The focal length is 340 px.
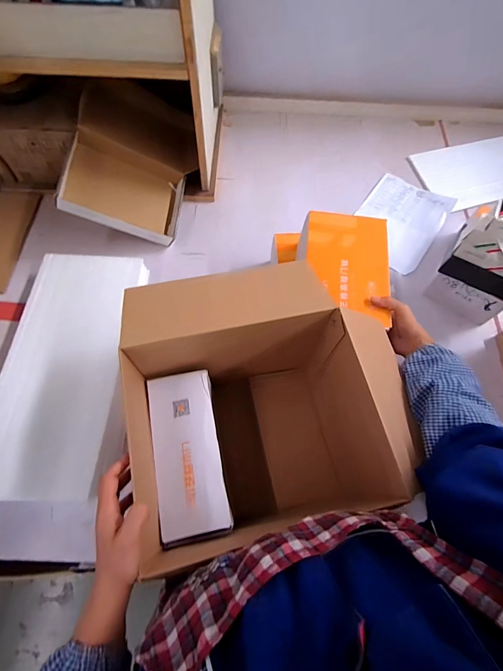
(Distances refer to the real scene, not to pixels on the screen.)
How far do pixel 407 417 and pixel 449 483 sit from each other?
15.4 cm

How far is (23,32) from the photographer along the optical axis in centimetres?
61.7

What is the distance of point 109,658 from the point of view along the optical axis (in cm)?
31.6

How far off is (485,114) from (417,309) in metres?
0.770

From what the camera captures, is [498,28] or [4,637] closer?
[4,637]

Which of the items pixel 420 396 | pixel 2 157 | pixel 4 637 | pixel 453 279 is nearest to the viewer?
pixel 420 396

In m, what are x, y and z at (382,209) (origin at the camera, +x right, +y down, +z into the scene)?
(0.357, -0.344, 0.923)

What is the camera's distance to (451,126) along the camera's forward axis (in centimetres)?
110.1

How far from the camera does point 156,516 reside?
45.3cm

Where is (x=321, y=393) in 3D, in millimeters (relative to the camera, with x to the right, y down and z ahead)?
(141, 116, 677)

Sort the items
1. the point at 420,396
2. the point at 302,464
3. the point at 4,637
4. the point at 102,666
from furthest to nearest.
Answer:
1. the point at 4,637
2. the point at 302,464
3. the point at 420,396
4. the point at 102,666

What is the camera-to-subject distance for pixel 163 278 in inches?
32.11

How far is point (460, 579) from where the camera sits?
237 millimetres

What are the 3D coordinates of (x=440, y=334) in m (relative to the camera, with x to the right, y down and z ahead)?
(0.445, -0.002, 0.796)

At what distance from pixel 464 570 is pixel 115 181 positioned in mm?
923

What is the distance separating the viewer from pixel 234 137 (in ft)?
3.220

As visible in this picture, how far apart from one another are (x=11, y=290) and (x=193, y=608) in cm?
82.3

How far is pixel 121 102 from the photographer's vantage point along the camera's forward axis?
828 mm

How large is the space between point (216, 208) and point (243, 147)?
217 mm

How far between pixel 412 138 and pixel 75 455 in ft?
4.069

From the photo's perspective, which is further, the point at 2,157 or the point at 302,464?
the point at 2,157

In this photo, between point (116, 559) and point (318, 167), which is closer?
point (116, 559)

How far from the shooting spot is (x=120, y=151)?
0.808 m
